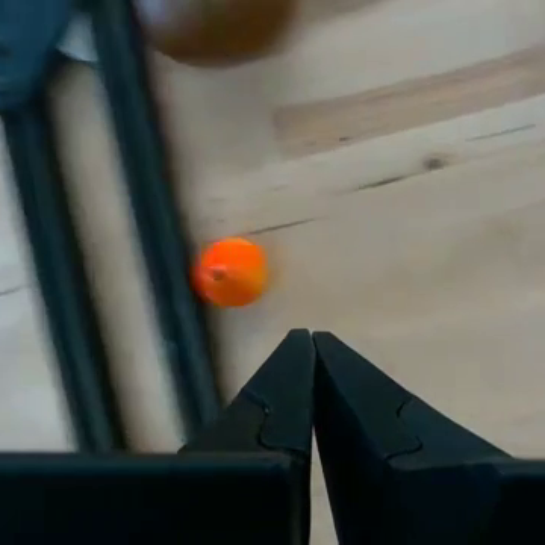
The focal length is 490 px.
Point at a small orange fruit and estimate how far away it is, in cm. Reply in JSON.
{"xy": [230, 273], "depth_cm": 20.6}
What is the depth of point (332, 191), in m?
0.22
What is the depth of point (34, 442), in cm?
25.3
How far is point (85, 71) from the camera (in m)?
0.24
